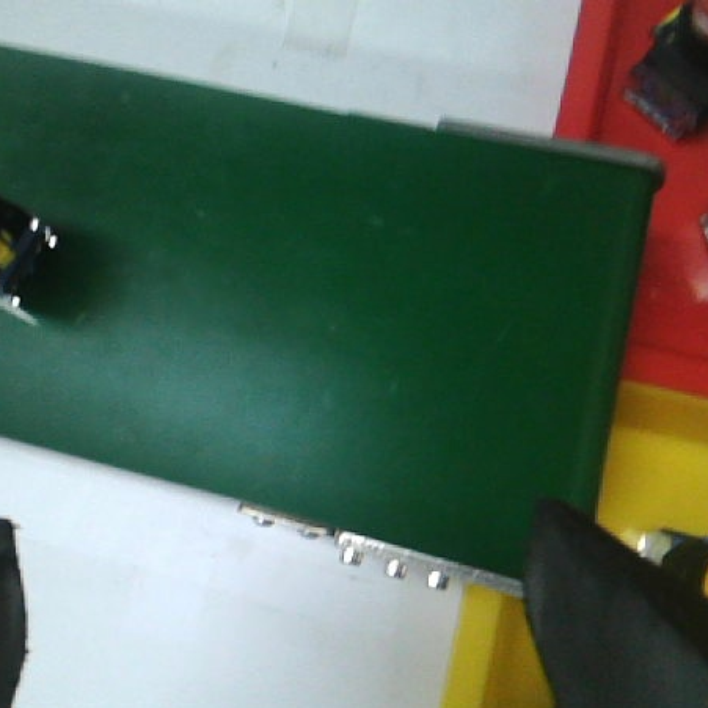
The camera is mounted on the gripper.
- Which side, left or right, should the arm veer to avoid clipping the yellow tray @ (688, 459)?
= left
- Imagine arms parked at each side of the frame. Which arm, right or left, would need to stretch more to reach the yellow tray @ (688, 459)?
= left
